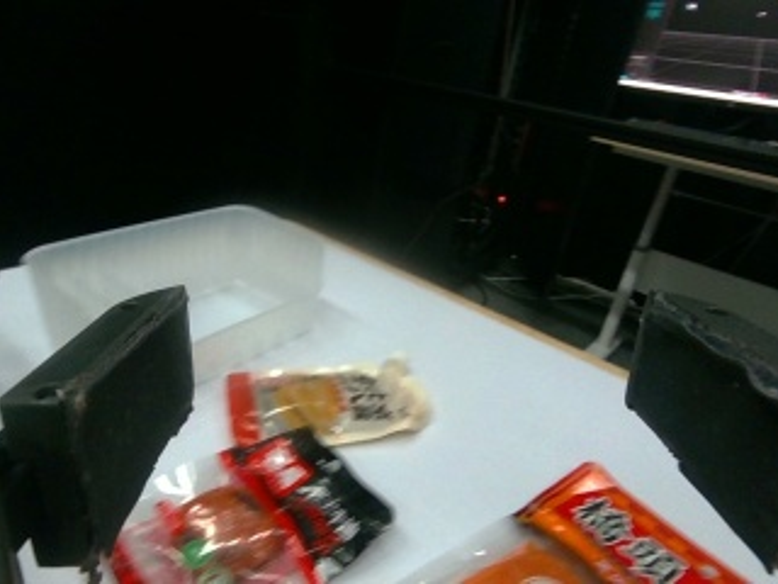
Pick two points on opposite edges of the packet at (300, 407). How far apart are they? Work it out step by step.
Real size ≈ 16.3 cm
Endpoints: (228, 414), (427, 395)
Apparent size = sqrt((427 - 228)^2 + (414 - 395)^2) = 200 px
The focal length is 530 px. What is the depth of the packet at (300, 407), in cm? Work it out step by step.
Distance = focal length * real size / apparent size = 530 * 16.3 / 200 = 43.2 cm
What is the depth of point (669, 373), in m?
0.084
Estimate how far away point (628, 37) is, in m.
1.461
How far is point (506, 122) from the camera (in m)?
2.071
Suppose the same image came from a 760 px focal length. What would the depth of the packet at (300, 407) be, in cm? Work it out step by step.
Distance = focal length * real size / apparent size = 760 * 16.3 / 200 = 61.9 cm
